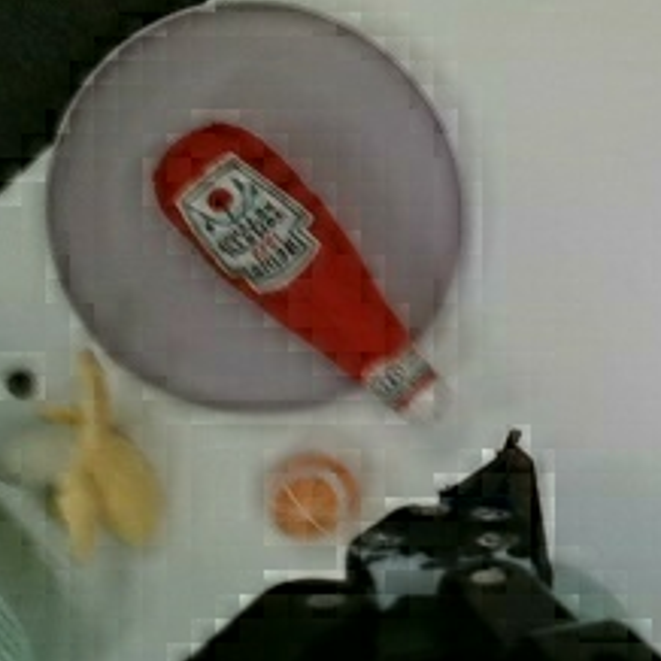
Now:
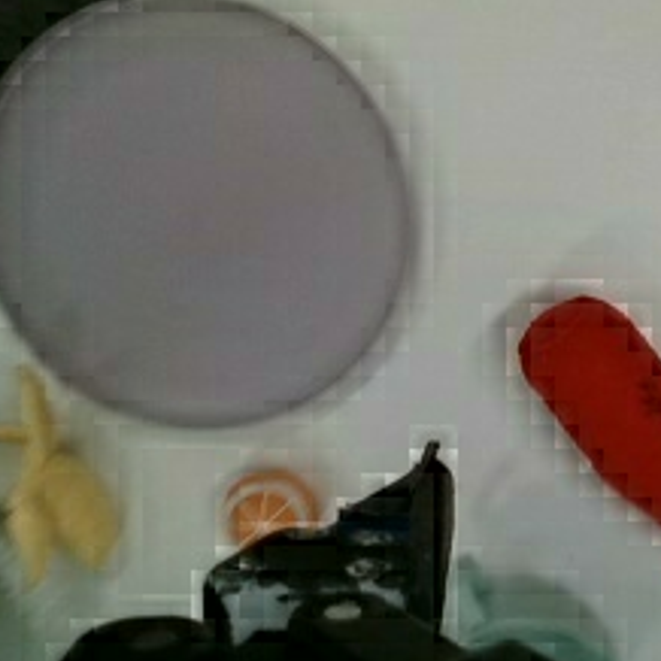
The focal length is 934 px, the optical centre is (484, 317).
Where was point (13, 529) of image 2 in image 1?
[62, 505]
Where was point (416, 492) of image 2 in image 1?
on the gripper
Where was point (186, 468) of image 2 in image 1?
[225, 452]
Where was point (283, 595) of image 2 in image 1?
on the gripper
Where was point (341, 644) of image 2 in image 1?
on the gripper
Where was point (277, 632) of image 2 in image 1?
on the gripper
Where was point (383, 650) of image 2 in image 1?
on the gripper
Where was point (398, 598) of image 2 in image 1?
on the gripper
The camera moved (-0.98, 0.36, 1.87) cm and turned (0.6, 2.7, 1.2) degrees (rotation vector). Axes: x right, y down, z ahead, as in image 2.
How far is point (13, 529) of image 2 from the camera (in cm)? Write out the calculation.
Match in image 1: (62, 505)
Lens distortion: small
Corrected for the turn = (62, 505) rotated by (-0.6, -2.7, -1.2) degrees = (11, 529)
Parallax in x = 11 - 13 = -2 px, too small to triangulate
Depth ~ 52.5 cm
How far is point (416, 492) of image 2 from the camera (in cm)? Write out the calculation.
Match in image 1: it moves with the camera, so can't triangulate
Depth ~ 13.6 cm
